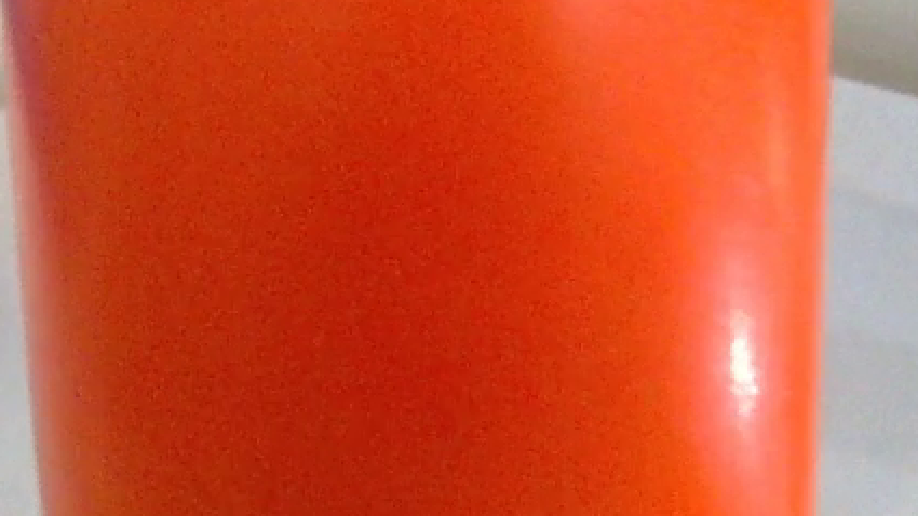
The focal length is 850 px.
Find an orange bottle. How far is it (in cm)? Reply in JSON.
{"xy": [422, 93], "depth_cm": 4.5}
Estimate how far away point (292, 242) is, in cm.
4.7
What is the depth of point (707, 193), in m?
0.049
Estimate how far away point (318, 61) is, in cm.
4.5
